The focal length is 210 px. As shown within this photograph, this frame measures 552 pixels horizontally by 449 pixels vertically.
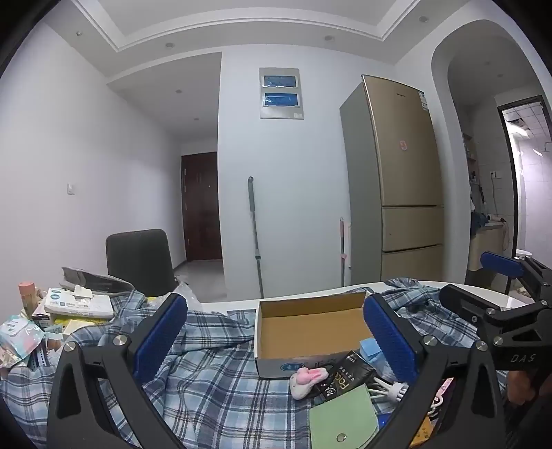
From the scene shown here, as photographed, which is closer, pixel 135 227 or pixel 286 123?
pixel 286 123

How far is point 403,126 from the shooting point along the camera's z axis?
98.1cm

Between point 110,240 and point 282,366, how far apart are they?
0.99 meters

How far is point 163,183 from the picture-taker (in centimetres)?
307.9

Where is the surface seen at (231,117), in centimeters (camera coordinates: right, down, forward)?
(-32.8, -86.2, 138.9)

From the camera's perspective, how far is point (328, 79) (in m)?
1.41

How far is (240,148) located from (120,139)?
5.311 feet

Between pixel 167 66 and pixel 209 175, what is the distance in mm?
2629

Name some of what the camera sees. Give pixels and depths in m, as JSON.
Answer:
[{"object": "plaid shirt", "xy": [214, 380], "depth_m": 0.227}, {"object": "plush bunny", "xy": [305, 378], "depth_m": 0.207}]

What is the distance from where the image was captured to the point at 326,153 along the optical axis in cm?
146.9

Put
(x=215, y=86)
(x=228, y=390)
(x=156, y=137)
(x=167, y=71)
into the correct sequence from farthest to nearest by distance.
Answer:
1. (x=156, y=137)
2. (x=215, y=86)
3. (x=167, y=71)
4. (x=228, y=390)

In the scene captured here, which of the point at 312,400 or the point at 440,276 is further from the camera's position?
the point at 440,276

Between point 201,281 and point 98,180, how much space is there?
2018 millimetres

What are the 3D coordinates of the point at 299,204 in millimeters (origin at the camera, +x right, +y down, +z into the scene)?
(170, -199, 1489)

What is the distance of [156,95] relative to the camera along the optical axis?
1877 mm

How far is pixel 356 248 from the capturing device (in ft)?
4.77

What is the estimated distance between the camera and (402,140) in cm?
99.0

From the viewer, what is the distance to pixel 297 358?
236 mm
